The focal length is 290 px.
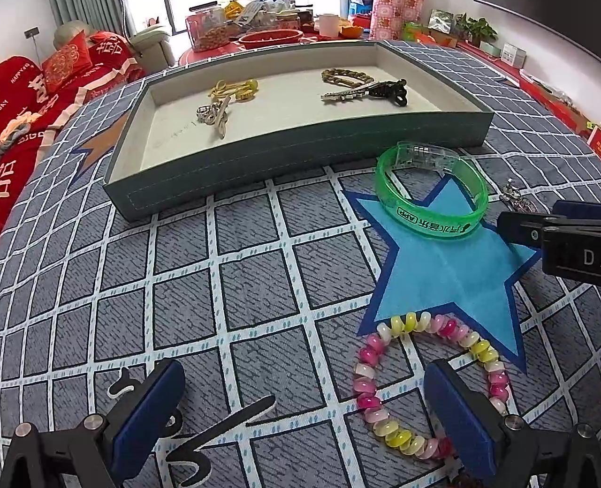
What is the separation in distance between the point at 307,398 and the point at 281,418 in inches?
0.53

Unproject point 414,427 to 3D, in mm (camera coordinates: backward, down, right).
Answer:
(-93, 73, 46)

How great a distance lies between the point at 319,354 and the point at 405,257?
0.220 feet

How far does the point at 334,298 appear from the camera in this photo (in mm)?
131

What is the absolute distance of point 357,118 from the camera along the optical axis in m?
0.163

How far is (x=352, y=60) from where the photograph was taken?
1.037ft

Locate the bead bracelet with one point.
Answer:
[368, 356]

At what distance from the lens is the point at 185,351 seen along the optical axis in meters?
0.119

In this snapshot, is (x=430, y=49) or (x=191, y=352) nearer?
(x=191, y=352)

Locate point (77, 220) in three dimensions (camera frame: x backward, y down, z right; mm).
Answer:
(-185, -25, -181)

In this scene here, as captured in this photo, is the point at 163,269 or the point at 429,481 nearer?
the point at 429,481

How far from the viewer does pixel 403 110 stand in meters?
0.237

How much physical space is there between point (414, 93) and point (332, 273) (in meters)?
0.249

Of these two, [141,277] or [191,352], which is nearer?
[191,352]

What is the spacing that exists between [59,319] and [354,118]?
0.222 m

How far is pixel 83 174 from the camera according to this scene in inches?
8.93

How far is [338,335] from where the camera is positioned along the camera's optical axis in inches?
4.74

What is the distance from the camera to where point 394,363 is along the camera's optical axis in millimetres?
111
